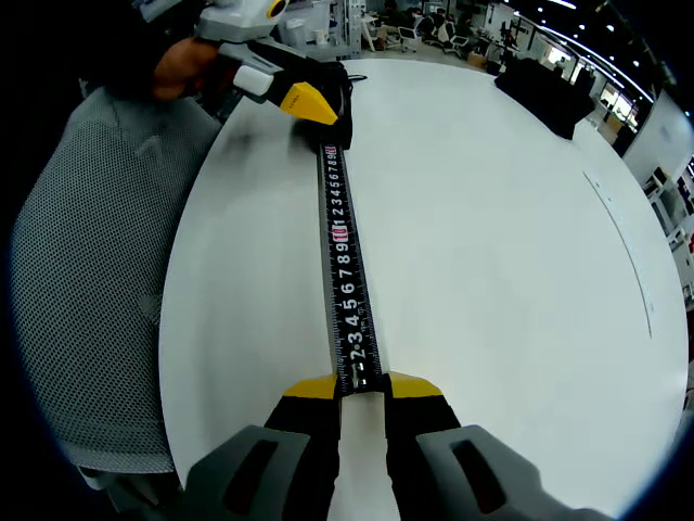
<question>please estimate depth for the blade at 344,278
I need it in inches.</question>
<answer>5.4 inches</answer>
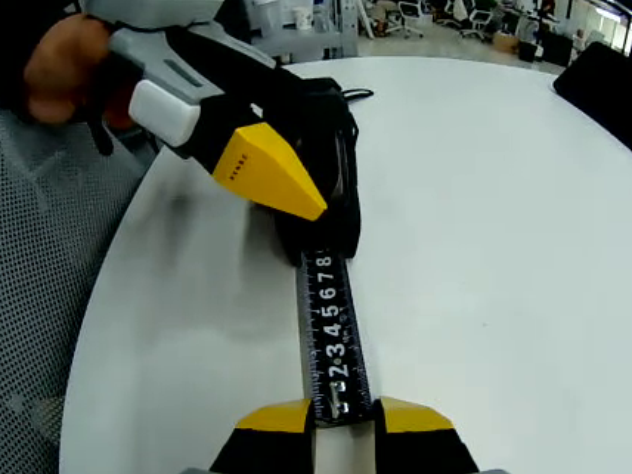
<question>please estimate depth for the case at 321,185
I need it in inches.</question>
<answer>5.7 inches</answer>
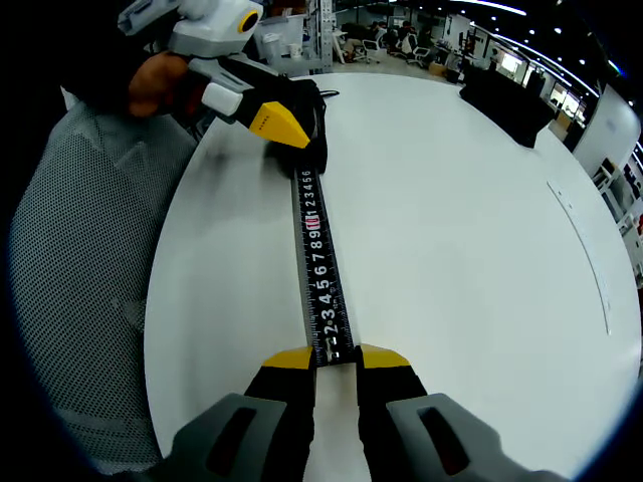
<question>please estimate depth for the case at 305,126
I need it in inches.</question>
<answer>6.2 inches</answer>
